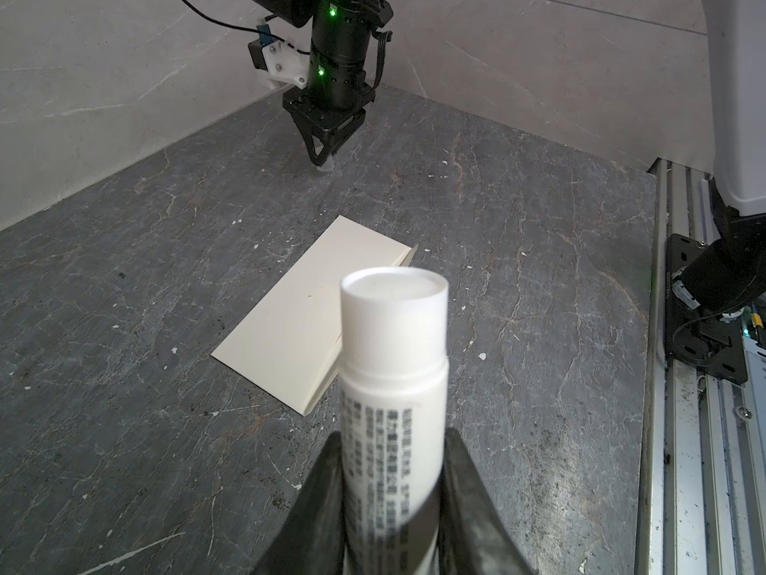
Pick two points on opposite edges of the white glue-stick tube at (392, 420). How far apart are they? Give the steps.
Real span ≈ 2.2 cm
Edges: (341, 420), (445, 420)
Span in the image = 445 - 341 = 104 px
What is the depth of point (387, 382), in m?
0.06
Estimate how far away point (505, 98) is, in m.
0.67
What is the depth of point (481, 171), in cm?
53.4
